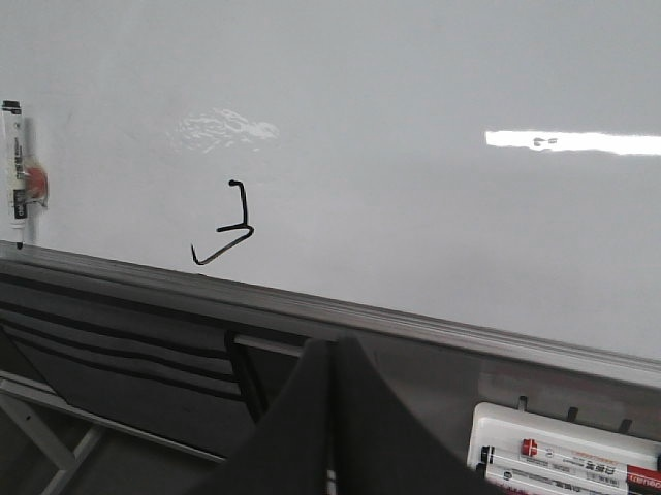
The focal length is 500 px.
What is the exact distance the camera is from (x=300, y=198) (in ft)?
1.271

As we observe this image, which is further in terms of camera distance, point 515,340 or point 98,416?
point 98,416

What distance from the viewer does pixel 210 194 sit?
41.8cm

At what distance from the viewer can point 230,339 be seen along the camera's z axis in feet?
1.739

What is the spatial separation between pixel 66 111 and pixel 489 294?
0.395 metres

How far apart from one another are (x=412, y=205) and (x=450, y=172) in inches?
1.36

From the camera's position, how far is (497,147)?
12.96 inches

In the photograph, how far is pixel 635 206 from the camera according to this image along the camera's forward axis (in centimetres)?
30.7

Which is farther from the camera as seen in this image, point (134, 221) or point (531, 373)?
point (134, 221)

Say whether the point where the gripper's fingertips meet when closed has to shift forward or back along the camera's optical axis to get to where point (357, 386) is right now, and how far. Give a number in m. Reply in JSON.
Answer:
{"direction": "back", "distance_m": 0.028}

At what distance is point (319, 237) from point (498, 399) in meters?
0.222

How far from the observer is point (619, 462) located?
1.364 ft

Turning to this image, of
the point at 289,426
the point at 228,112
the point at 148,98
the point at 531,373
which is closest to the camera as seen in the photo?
the point at 289,426

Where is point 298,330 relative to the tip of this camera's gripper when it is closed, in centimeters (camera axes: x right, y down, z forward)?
(-3.2, 5.1, 33.1)

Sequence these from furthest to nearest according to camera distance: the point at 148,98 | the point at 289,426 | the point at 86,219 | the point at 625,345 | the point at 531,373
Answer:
the point at 86,219
the point at 148,98
the point at 531,373
the point at 625,345
the point at 289,426

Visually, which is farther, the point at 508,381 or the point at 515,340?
the point at 508,381

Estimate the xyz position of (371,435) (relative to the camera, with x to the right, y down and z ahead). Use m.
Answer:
(0.005, 0.029, 0.075)

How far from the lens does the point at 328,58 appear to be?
1.181ft

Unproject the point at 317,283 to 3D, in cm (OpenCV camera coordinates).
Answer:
(-1.3, 3.6, 39.4)

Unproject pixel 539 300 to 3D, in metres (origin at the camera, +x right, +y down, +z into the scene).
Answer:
(0.135, 0.042, 0.336)

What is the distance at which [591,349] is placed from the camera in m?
0.331

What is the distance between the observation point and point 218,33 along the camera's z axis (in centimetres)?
39.0

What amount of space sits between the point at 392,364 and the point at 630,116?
0.279 metres

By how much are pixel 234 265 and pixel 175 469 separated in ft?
3.152

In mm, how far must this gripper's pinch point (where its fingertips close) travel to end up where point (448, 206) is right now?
248

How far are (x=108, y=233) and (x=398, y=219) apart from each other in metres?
0.271

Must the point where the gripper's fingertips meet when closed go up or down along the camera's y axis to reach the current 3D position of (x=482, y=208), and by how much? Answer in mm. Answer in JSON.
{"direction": "up", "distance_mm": 50}
